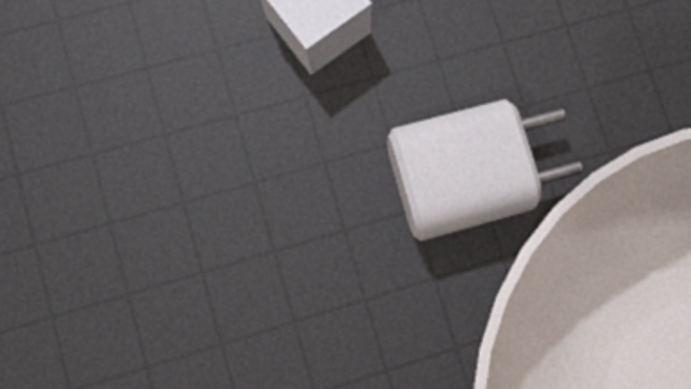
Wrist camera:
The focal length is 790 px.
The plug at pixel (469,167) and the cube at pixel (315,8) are seventy-one millimetres apart.
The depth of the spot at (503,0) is two hundred eighty-four millimetres.
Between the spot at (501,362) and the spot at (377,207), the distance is seventy-two millimetres.
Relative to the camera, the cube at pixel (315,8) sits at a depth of two hundred fifty-seven millimetres.
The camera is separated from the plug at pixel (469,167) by two hundred forty-eight millimetres.
